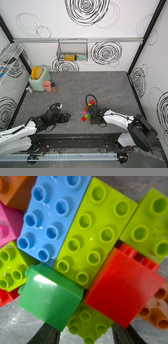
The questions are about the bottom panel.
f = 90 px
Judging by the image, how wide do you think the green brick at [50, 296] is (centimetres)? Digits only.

3.8

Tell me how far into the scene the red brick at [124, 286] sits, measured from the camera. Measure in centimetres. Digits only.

5.6

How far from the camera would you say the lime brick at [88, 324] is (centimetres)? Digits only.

7.5

